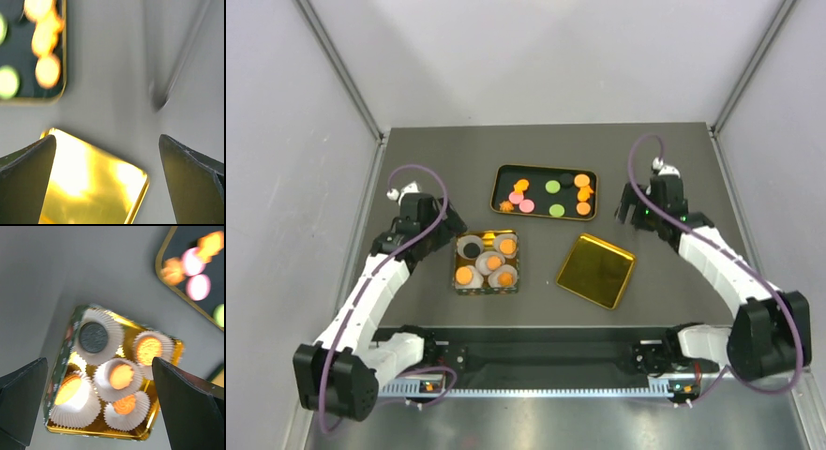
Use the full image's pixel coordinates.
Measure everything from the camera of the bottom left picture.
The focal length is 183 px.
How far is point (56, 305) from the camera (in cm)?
25.3
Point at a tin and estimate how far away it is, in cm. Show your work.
Position in the image: (100, 434)
Opposite edges: (92, 436), (131, 320)
Apparent size = √((131 − 92)² + (436 − 320)²) = 122 px
Physical size ≈ 17.6 cm
Depth = focal length × physical size / apparent size = 183 × 17.6 / 122 = 26.4 cm
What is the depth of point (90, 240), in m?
0.25
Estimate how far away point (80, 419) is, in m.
0.27
